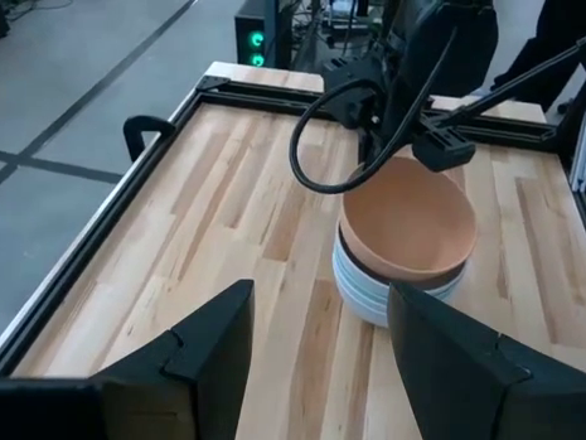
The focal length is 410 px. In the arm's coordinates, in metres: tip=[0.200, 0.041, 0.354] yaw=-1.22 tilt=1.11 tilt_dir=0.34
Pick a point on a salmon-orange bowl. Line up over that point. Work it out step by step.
Salmon-orange bowl: pixel (407, 220)
Spot straight below the gripper: below the picture
Offset right in the picture ≈ 0.122 m
Offset up in the picture ≈ 0.262 m
Picture right, in the arm's axes = (cos(yaw), sin(yaw)) = (cos(-1.22), sin(-1.22)) = (0.344, -0.939)
Picture up, in the arm's axes = (-sin(yaw), cos(yaw)) = (0.939, 0.344)
Move = offset right × picture right + offset up × picture up = 0.122 × (0.344, -0.939) + 0.262 × (0.939, 0.344) = (0.288, -0.024) m
New position = tip + move = (0.200, 0.041) + (0.288, -0.024) = (0.488, 0.017) m
Distance to move = √(0.288² + (-0.024)²) = 0.289 m
Already lined up (within 0.02 m)? 0.289 ≥ 0.02, so no
